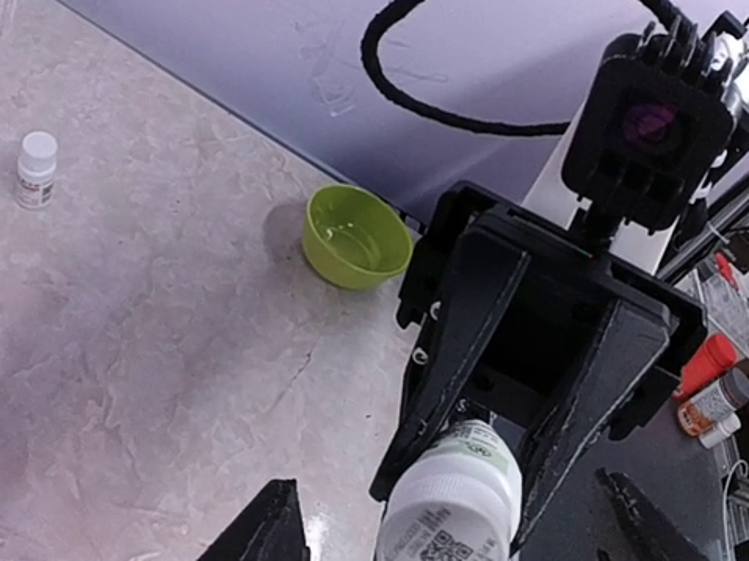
How far does the small white bottle seen at (36, 162) sit from the gripper fingertips?
Answer: Approximately 400 millimetres.
